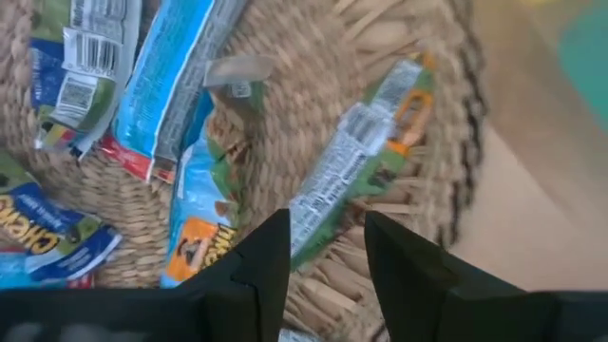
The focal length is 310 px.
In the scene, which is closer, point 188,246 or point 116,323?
point 116,323

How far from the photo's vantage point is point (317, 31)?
0.521ft

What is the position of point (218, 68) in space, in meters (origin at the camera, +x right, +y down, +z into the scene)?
(-0.040, -0.047, 0.141)

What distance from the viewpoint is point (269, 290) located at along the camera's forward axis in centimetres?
6.4

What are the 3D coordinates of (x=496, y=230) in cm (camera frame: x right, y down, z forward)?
(11.3, 3.6, 17.8)

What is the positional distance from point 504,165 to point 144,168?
0.20 metres

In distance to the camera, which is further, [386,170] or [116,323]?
[386,170]

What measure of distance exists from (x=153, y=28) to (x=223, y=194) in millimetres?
84

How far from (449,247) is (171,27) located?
18.8cm

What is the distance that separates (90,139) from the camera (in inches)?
5.96

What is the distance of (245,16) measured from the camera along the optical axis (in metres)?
0.16

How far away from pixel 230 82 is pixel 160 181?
7.1 centimetres

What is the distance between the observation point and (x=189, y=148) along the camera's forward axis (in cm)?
14.7

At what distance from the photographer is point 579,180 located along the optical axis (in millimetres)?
173

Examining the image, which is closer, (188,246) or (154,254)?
(188,246)

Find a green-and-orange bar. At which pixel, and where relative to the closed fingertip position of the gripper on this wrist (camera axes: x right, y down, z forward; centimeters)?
[366, 151], offset (2.1, -2.8, 4.4)

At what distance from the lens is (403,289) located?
7.4 cm

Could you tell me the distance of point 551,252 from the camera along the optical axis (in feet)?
0.58
